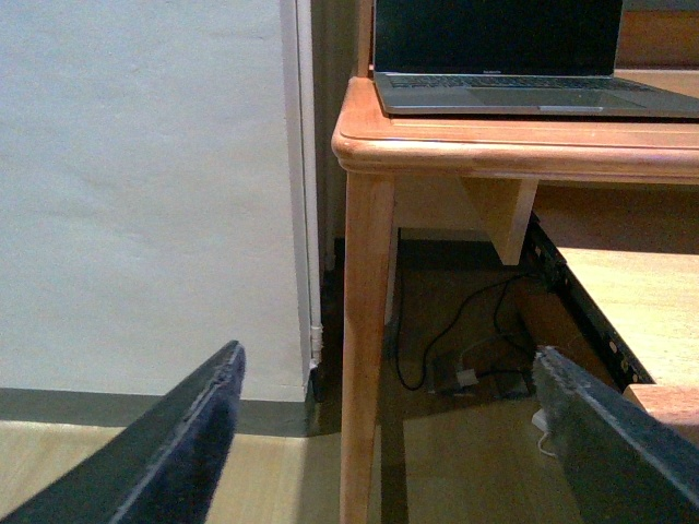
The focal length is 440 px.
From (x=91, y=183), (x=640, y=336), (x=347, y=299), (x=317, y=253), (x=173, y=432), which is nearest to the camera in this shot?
(x=173, y=432)

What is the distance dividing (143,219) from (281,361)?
1.195 ft

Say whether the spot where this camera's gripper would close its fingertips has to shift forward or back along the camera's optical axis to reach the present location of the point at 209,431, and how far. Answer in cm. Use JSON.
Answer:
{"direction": "back", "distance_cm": 2.1}

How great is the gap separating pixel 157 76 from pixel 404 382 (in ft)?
2.87

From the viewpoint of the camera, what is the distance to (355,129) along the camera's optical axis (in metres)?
0.33

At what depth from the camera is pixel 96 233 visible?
703 mm

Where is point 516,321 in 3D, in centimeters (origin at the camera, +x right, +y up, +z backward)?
(52.3, -16.7, -136.1)

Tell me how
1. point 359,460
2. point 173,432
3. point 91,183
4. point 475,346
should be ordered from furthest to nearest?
point 475,346 > point 91,183 > point 359,460 > point 173,432

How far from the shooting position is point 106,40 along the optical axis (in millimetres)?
556

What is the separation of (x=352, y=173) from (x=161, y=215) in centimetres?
46.3

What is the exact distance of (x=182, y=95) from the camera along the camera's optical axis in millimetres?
592

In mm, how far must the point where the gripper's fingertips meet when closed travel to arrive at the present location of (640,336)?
211

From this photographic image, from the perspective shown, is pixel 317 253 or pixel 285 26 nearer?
pixel 285 26

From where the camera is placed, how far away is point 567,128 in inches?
13.12

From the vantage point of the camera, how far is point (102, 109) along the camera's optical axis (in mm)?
602

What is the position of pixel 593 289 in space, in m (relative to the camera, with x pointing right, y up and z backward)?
(0.160, -0.014, -0.284)

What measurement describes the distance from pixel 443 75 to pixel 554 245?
0.30 meters

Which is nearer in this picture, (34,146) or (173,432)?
(173,432)

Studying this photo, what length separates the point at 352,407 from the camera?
487mm

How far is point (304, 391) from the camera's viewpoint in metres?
0.90

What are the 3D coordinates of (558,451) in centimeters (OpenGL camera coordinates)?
(4.4, -3.8, -9.1)

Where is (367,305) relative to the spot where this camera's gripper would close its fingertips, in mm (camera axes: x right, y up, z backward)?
(8, -13, -302)

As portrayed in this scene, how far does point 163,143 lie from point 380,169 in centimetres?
43.7

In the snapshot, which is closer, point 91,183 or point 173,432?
point 173,432

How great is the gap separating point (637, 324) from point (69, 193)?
745mm

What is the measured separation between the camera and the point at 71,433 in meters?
0.96

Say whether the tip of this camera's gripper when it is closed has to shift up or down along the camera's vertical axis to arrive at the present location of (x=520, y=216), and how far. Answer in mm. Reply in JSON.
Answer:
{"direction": "up", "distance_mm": 62}
